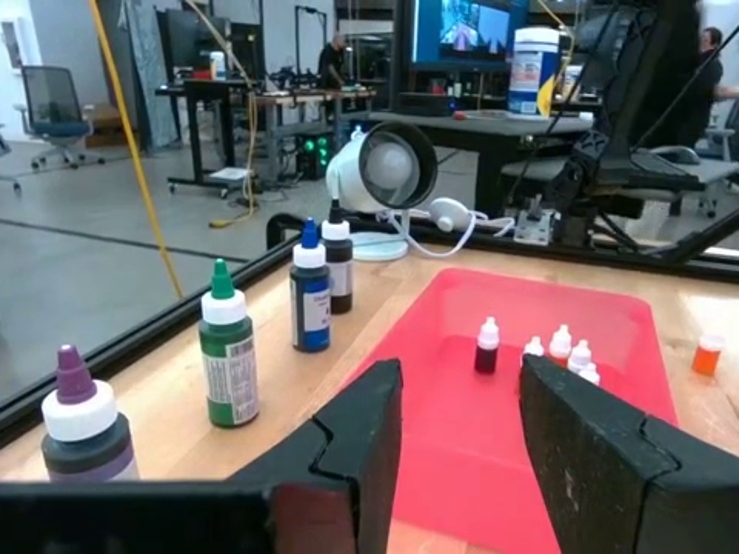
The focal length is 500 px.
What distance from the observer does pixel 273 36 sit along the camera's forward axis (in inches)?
155.43

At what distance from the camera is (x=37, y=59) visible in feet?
14.001

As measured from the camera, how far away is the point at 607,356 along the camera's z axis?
0.426m

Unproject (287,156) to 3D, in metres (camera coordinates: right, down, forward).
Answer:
(-0.638, -0.947, 3.986)

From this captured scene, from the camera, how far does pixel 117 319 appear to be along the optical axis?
7.263 ft

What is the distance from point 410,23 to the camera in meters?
1.163

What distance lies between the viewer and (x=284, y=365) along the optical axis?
1.424 feet

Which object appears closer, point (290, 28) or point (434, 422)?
point (434, 422)

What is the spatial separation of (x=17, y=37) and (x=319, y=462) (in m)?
5.277

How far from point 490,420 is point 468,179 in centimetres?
88.2

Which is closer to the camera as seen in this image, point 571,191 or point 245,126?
point 571,191

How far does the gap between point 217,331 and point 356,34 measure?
4004mm

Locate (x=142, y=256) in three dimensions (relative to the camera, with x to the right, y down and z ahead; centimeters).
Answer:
(-129.0, -11.8, 295.2)

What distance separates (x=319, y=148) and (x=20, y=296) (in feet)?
7.658

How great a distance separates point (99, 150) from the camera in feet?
16.547

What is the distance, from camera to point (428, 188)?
63.0cm
